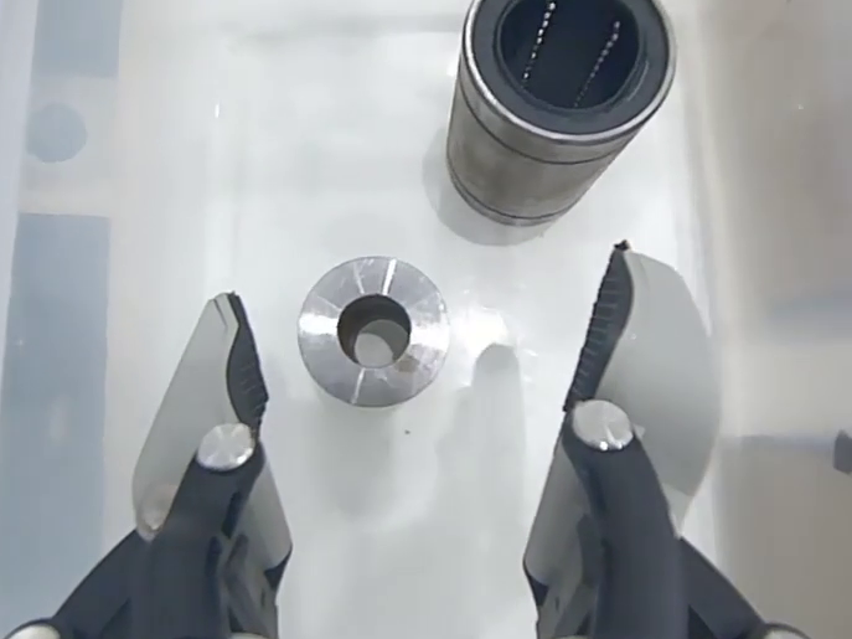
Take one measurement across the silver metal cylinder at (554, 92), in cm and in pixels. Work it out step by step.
Actual size ≈ 4.9 cm
Endpoints: (467, 15), (619, 150)
Size in the image = √((619 - 467)² + (150 - 15)²) = 203 px
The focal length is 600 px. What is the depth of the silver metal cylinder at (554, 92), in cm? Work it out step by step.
Distance = focal length × actual size / size in the image = 600 × 4.9 / 203 = 14.5 cm
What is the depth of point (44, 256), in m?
0.115
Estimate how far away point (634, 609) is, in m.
0.065
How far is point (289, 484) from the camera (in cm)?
18.9
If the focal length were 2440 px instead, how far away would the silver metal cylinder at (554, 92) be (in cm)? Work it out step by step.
Distance = focal length × actual size / size in the image = 2440 × 4.9 / 203 = 58.9 cm
